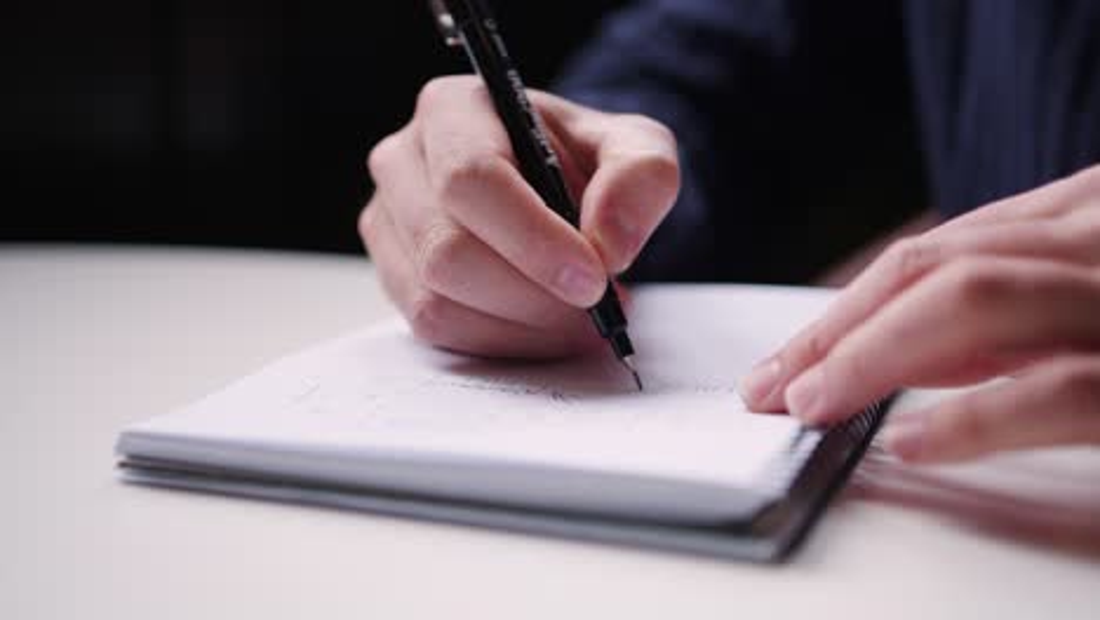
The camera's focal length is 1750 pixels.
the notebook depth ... 0.43 m
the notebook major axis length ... 0.19 m
